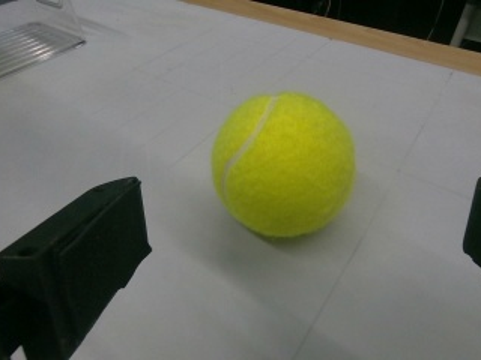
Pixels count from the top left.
How far should the jaws open to grab the yellow tennis ball @ (283, 156)?
About 6cm.

